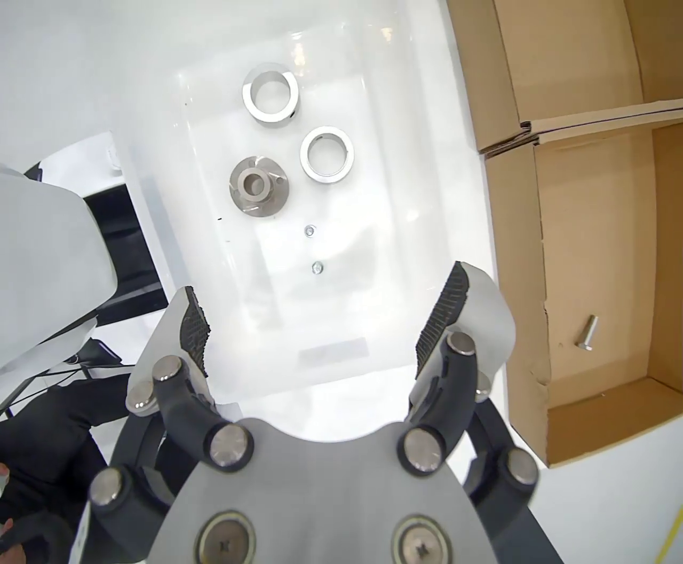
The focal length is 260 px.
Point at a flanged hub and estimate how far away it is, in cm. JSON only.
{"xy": [259, 186], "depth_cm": 23.1}
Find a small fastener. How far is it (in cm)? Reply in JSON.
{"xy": [318, 267], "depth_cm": 26.6}
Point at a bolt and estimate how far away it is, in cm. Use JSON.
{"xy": [588, 333], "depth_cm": 26.8}
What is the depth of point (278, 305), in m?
0.28
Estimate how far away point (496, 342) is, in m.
0.08
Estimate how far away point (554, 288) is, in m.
0.27
